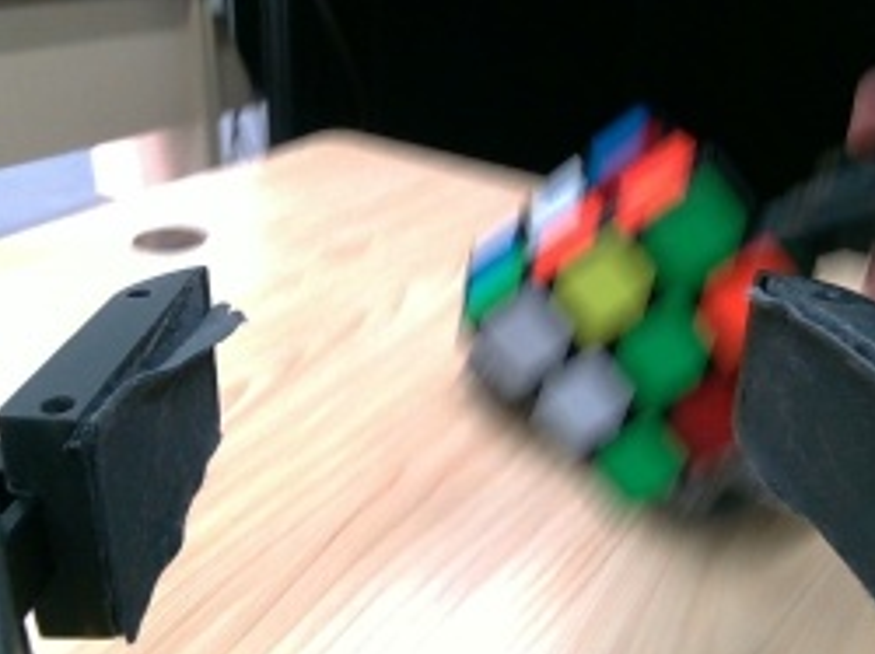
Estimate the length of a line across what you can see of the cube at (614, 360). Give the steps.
Physical size ≈ 10.9 cm
Opposite edges: (539, 432), (742, 240)
Apparent size = √((742 − 539)² + (432 − 240)²) = 279 px
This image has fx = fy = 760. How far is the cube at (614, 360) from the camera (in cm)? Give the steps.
Depth = focal length × physical size / apparent size = 760 × 10.9 / 279 = 29.7 cm
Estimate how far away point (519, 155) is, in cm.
133.4
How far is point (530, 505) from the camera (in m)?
0.287
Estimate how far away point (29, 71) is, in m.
1.511
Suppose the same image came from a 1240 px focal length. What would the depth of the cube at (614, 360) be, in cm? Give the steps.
Depth = focal length × physical size / apparent size = 1240 × 10.9 / 279 = 48.4 cm
